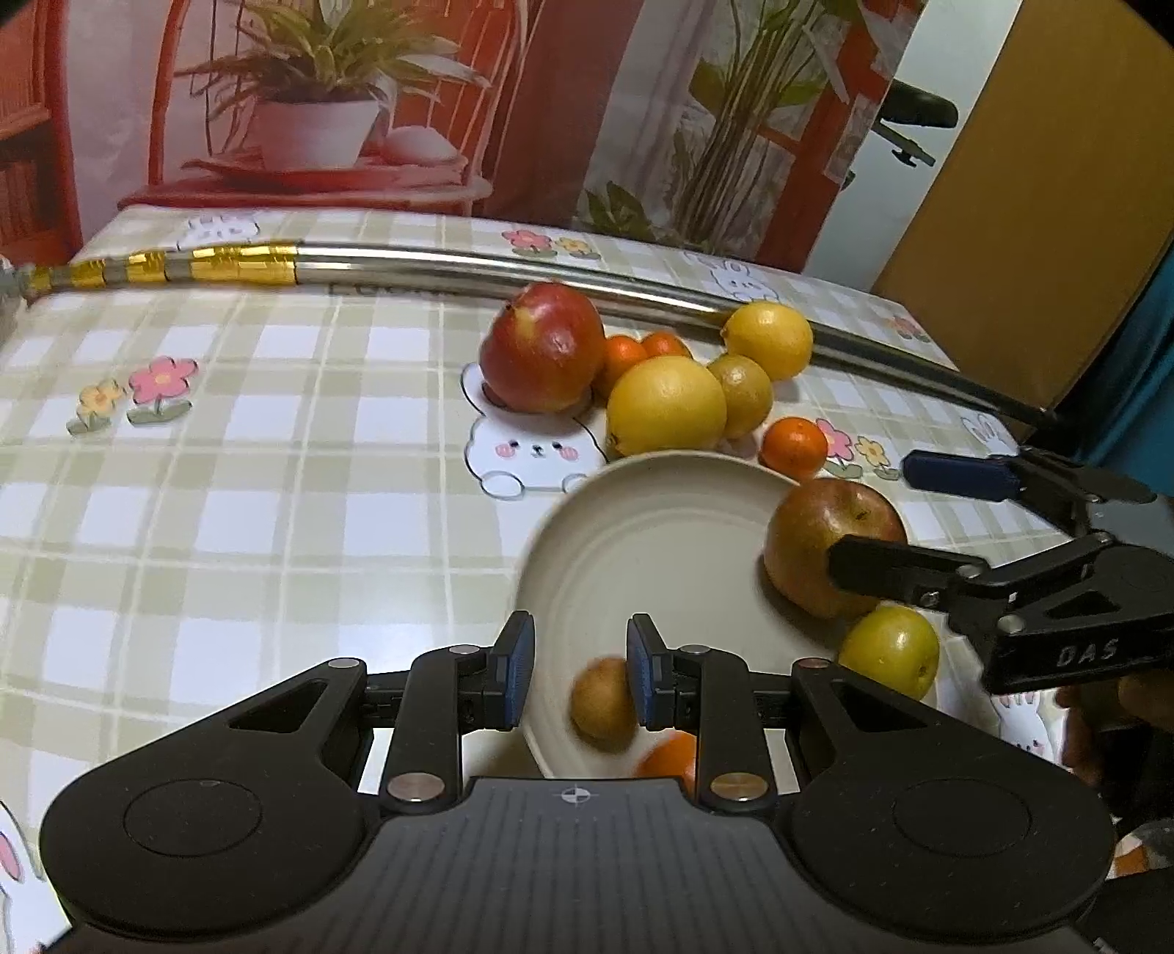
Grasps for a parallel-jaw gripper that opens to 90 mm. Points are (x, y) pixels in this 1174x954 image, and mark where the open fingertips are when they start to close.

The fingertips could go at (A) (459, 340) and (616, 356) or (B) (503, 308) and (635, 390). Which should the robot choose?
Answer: A

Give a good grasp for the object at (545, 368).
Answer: [[462, 349], [615, 362]]

